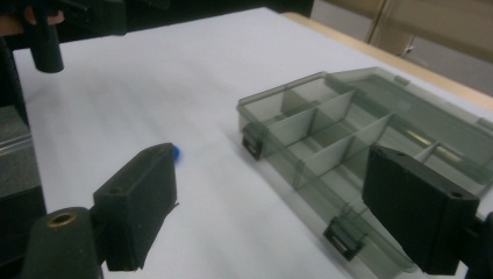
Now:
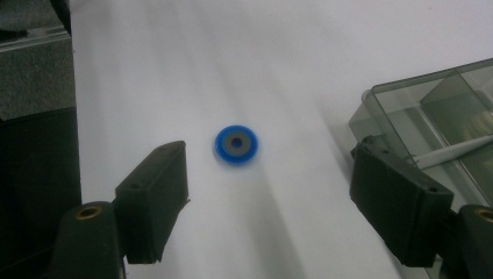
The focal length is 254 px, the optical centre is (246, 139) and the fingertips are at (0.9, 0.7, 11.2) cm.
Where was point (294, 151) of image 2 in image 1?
[206, 153]
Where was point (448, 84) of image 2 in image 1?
[289, 96]
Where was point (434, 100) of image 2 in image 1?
[290, 109]
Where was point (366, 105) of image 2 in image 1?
[242, 114]
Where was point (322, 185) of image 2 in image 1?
[229, 167]
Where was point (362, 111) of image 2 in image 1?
[241, 119]
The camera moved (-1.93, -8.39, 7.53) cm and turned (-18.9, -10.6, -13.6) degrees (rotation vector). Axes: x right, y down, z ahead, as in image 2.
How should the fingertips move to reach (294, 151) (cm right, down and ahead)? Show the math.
In image 1: (206, 153)
Lens distortion: small
Corrected for the turn = (206, 153) rotated by (18.9, 10.6, 13.6) degrees = (261, 64)
Shift in y = 64 - 151 = -87 px
Pixels from centre = 64 - 139 = -75 px
Depth = (focal length * move down - pixels from centre * move ahead) / shift = (254 * (-8.39) - (-75) * 7.53) / (-87) = (-2131.06 - (-564.75)) / (-87) = -1566.31 / (-87) = 18.0 cm
Right of the camera = (x - centre x) * depth / focal length = (294 - 246) * 18.0 / 254 = 3.4 cm
Down from the camera = (y - centre y) * depth / focal length = (151 - 139) * 18.0 / 254 = 0.9 cm
From the fingertips = (right, down, depth) - fingertips = (3.4, 0.9, 18.0) - (0.9, 0.7, 11.2) = (2.5, 0.2, 6.8) cm
Would the fingertips close on that exact spot? no
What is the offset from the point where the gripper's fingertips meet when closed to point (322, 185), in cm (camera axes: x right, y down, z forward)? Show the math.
In image 1: (229, 167)
Lens distortion: small
Corrected for the turn = (229, 167) rotated by (18.9, 10.6, 13.6) degrees = (280, 83)
Shift in y = 83 - 185 = -102 px
Pixels from centre = 83 - 139 = -56 px
Depth = (focal length * move down - pixels from centre * move ahead) / shift = (254 * (-8.39) - (-56) * 7.53) / (-102) = (-2131.06 - (-421.68)) / (-102) = -1709.38 / (-102) = 16.8 cm
Right of the camera = (x - centre x) * depth / focal length = (322 - 246) * 16.8 / 254 = 5.0 cm
Down from the camera = (y - centre y) * depth / focal length = (185 - 139) * 16.8 / 254 = 3.0 cm
From the fingertips = (right, down, depth) - fingertips = (5.0, 3.0, 16.8) - (0.9, 0.7, 11.2) = (4.1, 2.3, 5.6) cm
Would the fingertips close on that exact spot? no
